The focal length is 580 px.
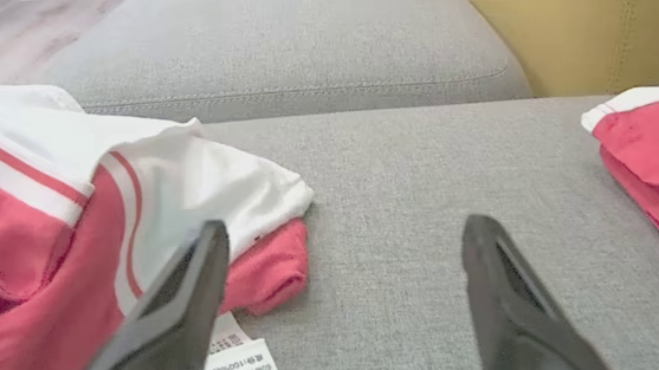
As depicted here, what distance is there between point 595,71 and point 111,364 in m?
0.610

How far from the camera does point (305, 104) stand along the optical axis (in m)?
0.586

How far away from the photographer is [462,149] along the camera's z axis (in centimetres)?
36.0

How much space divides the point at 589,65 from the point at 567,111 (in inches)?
8.37

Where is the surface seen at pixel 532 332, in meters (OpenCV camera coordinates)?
(0.028, 0.020, 0.079)

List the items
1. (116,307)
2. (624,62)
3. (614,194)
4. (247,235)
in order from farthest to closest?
(624,62), (614,194), (247,235), (116,307)

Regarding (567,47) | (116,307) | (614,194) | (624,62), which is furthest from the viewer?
(567,47)

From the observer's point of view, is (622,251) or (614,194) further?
(614,194)

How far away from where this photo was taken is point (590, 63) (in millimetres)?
592

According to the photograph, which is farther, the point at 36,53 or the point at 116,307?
the point at 36,53

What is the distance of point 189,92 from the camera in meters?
0.590

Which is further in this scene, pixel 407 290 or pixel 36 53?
pixel 36 53

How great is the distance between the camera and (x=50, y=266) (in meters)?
0.184

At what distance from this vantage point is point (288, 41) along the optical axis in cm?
63.5

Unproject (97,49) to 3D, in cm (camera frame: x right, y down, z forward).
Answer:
(-26.6, -15.6, 67.1)

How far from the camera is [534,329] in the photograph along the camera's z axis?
7.9cm

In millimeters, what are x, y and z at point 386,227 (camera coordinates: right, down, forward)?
(28, 21, 283)

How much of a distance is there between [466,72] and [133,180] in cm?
45.5

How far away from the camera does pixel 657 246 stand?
0.265 m

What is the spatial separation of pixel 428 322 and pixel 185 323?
160 mm

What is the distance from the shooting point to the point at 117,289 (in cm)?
19.6

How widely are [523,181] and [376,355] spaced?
5.89 inches

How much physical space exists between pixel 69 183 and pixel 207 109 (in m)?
0.404
